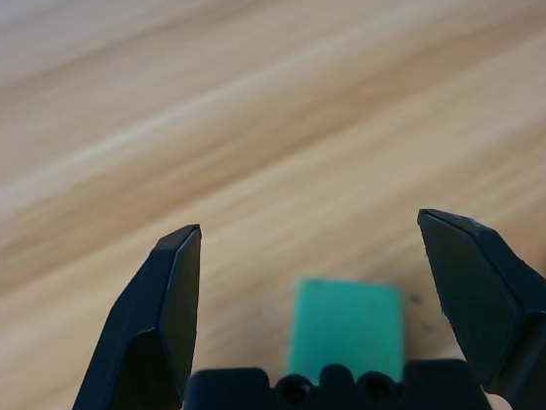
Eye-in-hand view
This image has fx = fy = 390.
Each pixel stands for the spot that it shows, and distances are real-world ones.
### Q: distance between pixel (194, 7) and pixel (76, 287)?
About 0.278 m

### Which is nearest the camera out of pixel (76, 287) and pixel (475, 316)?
Pixel (475, 316)

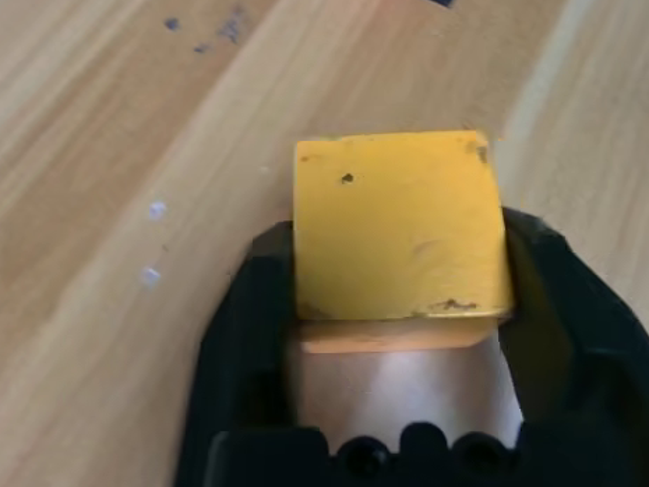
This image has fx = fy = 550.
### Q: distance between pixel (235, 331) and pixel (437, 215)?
About 0.042 m

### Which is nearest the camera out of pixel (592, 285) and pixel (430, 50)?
Pixel (592, 285)

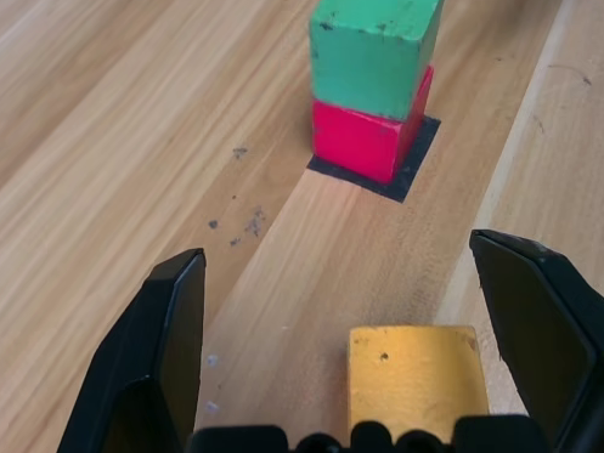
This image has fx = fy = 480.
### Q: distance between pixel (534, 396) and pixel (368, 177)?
About 0.146 m

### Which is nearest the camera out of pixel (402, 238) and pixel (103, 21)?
Pixel (402, 238)

